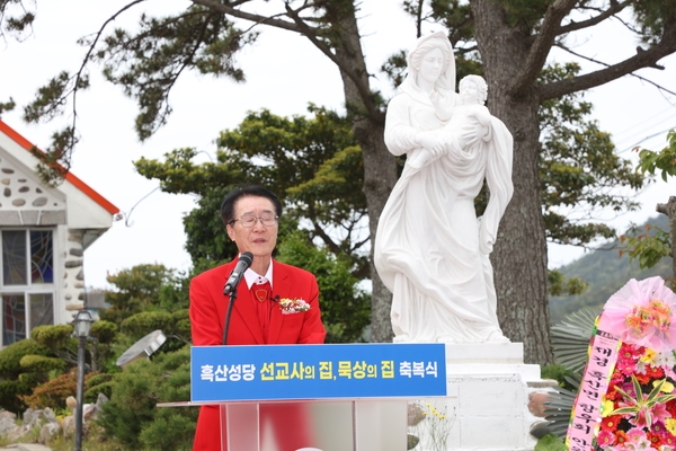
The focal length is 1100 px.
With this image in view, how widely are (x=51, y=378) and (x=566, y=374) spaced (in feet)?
24.7

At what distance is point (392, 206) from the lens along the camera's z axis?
22.8 ft

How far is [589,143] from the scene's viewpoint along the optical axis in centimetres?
1873

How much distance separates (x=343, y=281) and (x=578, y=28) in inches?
218

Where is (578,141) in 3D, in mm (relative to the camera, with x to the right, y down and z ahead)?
(4066, -1419, 18578)

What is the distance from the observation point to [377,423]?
3193 millimetres

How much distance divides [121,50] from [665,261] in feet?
78.0

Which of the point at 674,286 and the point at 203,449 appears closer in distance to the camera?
the point at 203,449

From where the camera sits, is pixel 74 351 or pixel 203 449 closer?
pixel 203 449

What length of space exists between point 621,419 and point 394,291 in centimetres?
322

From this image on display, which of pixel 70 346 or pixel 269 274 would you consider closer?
pixel 269 274

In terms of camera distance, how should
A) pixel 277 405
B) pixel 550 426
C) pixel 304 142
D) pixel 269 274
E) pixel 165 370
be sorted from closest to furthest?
pixel 277 405 → pixel 269 274 → pixel 550 426 → pixel 165 370 → pixel 304 142

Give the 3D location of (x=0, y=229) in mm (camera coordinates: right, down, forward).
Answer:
(-4750, 56, 15469)

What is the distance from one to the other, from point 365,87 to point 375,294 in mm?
2434

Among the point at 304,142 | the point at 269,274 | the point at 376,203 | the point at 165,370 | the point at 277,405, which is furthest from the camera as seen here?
the point at 304,142

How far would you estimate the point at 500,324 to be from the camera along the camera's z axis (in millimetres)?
10352

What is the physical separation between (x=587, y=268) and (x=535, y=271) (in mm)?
38041

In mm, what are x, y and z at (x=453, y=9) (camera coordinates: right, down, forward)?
(1385, -2587, 13180)

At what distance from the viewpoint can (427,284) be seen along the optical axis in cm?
670

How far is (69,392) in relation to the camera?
40.6 ft

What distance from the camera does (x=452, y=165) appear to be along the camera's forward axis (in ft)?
22.5

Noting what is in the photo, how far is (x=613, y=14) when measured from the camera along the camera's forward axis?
1045 cm

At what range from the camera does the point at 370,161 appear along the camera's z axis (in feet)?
43.8
